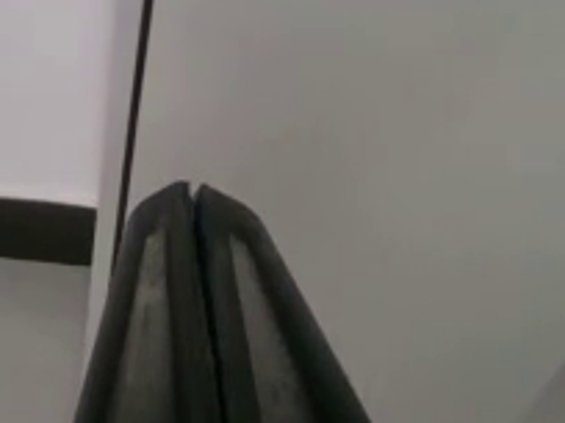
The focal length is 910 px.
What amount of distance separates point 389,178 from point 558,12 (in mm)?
83

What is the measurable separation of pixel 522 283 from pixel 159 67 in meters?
0.191

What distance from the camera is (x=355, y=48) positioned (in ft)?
1.036

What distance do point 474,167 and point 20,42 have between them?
34.5 centimetres

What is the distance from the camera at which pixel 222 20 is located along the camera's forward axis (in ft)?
0.989

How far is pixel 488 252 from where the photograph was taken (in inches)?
15.45

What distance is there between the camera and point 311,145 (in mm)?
342

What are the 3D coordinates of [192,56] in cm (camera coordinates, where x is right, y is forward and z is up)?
(-3.2, 30.9, 5.3)

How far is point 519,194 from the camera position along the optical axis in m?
0.371

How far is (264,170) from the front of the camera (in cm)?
34.8

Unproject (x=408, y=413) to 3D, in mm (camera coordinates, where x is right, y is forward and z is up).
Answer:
(62, 474, -104)

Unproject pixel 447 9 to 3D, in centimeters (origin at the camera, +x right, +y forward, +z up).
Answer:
(5.1, 30.9, 6.5)

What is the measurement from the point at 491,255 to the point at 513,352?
0.237ft

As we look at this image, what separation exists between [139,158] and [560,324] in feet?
0.695

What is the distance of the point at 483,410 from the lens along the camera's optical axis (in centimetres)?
47.6

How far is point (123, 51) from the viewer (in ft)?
0.999

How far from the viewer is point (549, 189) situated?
37.0 cm
